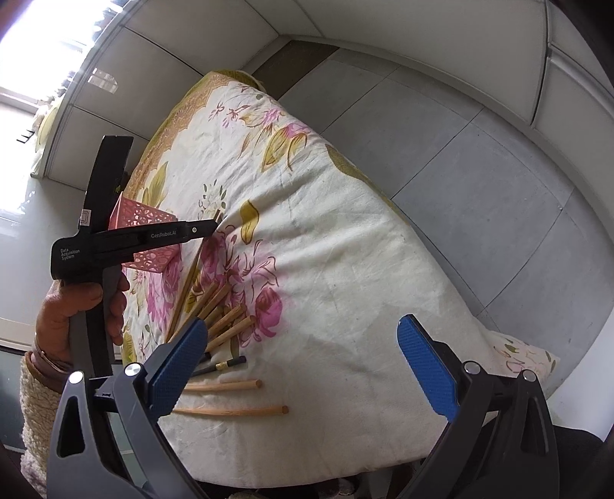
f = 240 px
quick q: the spot at (471, 131) under 30 cm from the cam?
=> No.
If you measured straight from the spot at (232, 187) to the spot at (142, 86) with a ruler, what would you get?
=> 99.5 cm.
Can you tell how far the spot at (283, 216) is from the camera?
=> 20.4 cm.
what is distance of the spot at (284, 450) to the camera
=> 15.7 cm.
I need to know which of the spot at (252, 453) and the spot at (471, 320) is farther from the camera.
=> The spot at (252, 453).
How far away from the viewer does the spot at (232, 187) sit?
=> 26.1 cm.
